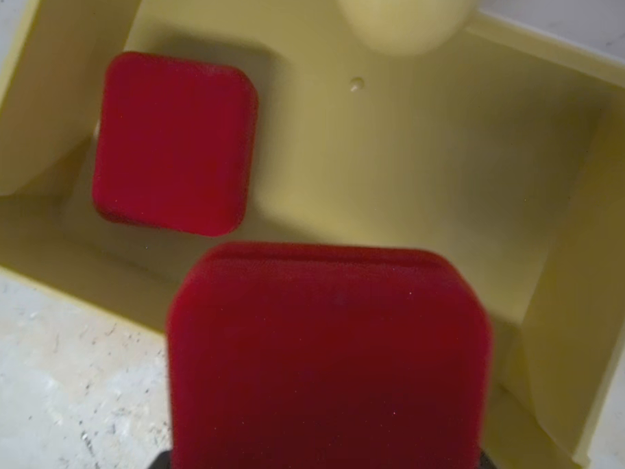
The red rounded-square box at (x=173, y=163) width?
Measured across, the red rounded-square box at (x=173, y=163) comes to 5.5 centimetres.
